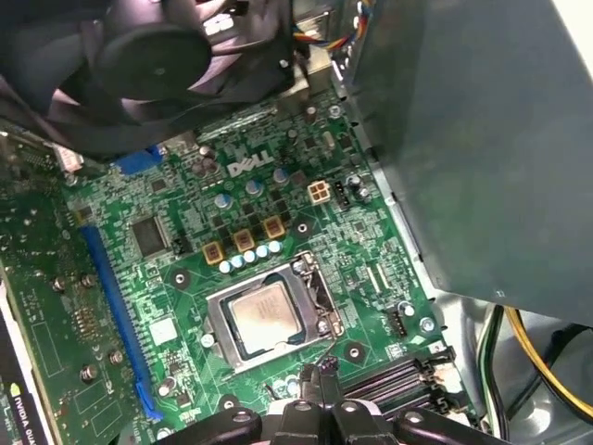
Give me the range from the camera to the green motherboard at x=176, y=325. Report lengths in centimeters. I'd say 20.6 cm.
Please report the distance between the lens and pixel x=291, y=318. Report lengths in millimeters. I'd estimate 200 mm.
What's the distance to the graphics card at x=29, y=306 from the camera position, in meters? Its depth is about 0.141 m.
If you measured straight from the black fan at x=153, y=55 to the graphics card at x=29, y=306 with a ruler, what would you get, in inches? It comes to 4.2 in.
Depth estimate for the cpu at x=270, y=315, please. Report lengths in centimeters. Its depth is about 19.9 cm.
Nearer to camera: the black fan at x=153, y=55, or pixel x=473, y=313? Going with the black fan at x=153, y=55.
